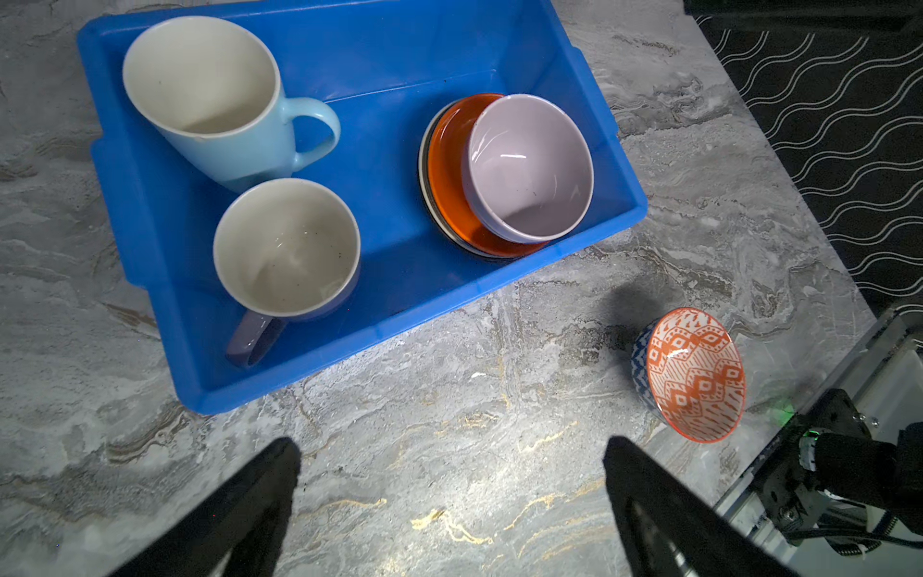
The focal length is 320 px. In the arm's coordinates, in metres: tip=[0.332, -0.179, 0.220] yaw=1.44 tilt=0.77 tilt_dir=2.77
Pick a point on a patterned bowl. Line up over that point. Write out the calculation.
Patterned bowl: at (693, 380)
Going straight down, the gripper lands at: (398, 397)
Error right in the picture ≈ 0.319 m
Error up in the picture ≈ 0.009 m
Picture right, in the arm's axes = (cos(yaw), sin(yaw)) = (cos(1.44), sin(1.44)) = (0.130, 0.991)
Picture up, in the arm's axes = (-sin(yaw), cos(yaw)) = (-0.991, 0.130)
Move = error right × picture right + error up × picture up = 0.319 × (0.130, 0.991) + 0.009 × (-0.991, 0.130) = (0.033, 0.317) m
Goal = tip + move = (0.332, -0.179) + (0.033, 0.317) = (0.365, 0.138) m
Distance to move = √(0.033² + 0.317²) = 0.319 m
Lined up before moving (within 0.02 m)? 0.319 ≥ 0.02, so no
